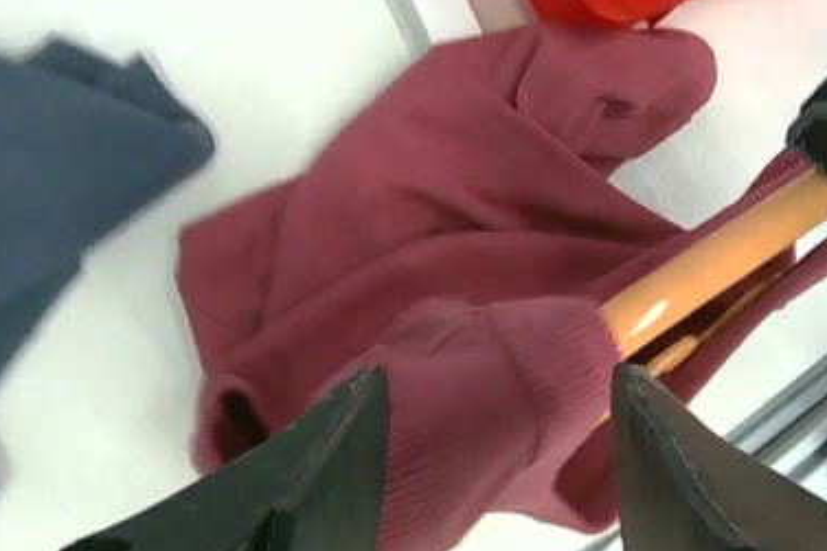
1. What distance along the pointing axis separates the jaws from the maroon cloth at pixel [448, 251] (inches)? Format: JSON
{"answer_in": 7.6}
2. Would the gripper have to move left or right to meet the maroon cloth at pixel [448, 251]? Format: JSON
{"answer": "left"}
